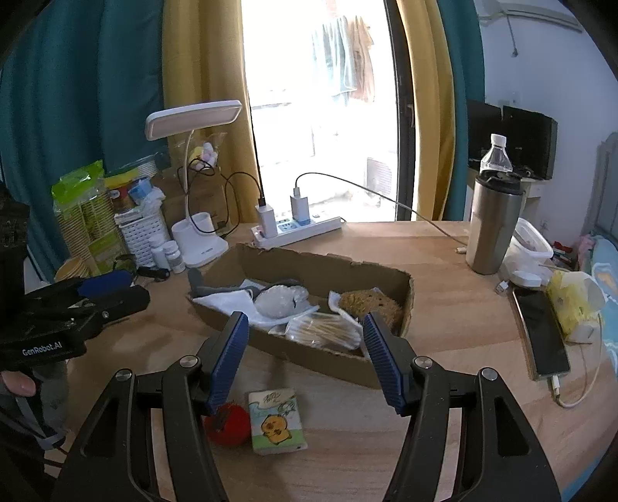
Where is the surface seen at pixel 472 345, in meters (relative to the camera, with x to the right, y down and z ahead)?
(0.208, 0.116, 0.227)

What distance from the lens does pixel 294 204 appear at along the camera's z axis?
1.633ft

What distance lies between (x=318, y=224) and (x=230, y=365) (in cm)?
43.0

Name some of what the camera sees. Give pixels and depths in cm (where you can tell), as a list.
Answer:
- shallow cardboard box (309, 267): 32.3 cm
- yellow bag (572, 301)
- yellow cartoon (276, 421): 17.4 cm
- brown plush bear (369, 303): 24.7 cm
- phone (541, 332)
- grey glove (224, 288)

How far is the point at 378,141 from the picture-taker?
150.8cm

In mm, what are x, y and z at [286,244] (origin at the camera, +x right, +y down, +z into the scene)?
(-39, -17, 485)

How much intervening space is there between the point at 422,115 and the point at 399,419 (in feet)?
3.241

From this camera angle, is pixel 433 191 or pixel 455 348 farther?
pixel 433 191

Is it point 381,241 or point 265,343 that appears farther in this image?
point 381,241

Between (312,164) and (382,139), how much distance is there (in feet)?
1.920

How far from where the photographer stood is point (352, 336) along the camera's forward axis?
0.220 meters

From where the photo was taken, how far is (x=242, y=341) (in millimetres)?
104

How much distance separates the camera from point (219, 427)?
165 mm

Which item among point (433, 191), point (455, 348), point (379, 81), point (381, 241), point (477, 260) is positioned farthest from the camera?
point (379, 81)

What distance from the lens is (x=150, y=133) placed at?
23.8 centimetres

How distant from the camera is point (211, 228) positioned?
1.601 feet

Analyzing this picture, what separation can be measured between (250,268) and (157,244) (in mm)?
210

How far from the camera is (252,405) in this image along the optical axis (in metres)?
0.190
